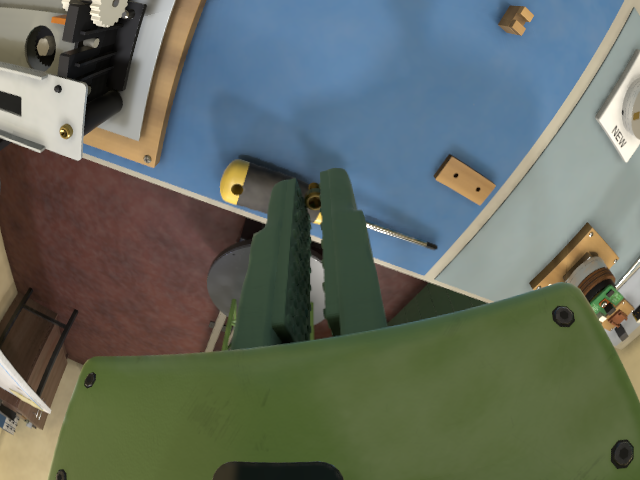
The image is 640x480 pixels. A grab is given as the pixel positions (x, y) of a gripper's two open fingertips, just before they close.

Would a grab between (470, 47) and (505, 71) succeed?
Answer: No

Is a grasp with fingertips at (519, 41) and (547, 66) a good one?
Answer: No

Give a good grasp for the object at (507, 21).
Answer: [[495, 5], [526, 33]]

